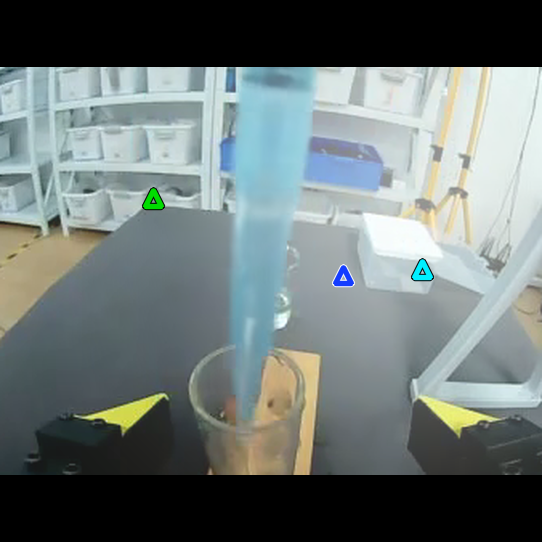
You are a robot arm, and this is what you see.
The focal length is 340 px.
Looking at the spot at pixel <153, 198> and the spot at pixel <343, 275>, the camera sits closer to the spot at pixel <343, 275>.
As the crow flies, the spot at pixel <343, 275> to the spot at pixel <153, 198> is 185 centimeters.
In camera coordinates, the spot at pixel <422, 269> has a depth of 44 centimeters.
